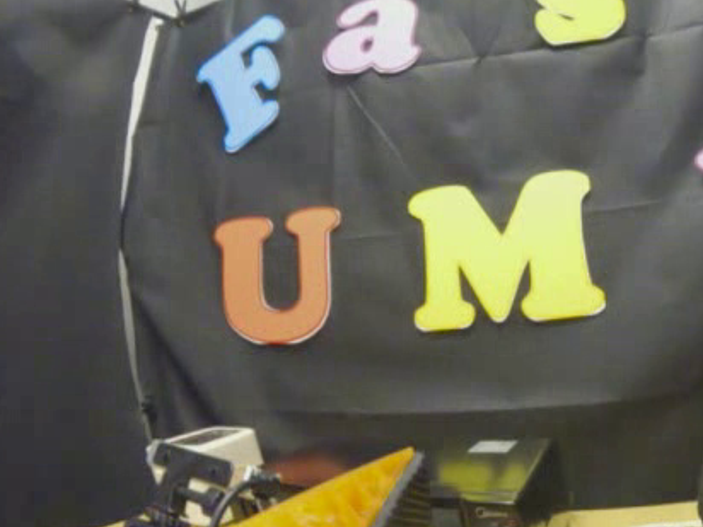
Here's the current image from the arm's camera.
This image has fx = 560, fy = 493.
**Work out how far pixel (471, 411) is from the camera's viewpoint.**
Estimated at 92.8 centimeters.

**Can you measure pixel (471, 411) to pixel (674, 91)?**
79.5 centimeters or so.

**Please compute the straight-line distance between pixel (403, 241) and pixel (560, 115).**
42.0 centimeters

**Roughly how far is pixel (239, 147) from pixel (183, 81) in the actual scene?**
~37.0 centimeters

**checking depth order, pixel (239, 147) or pixel (336, 422) nearer the camera?**
The nearer one is pixel (336, 422).

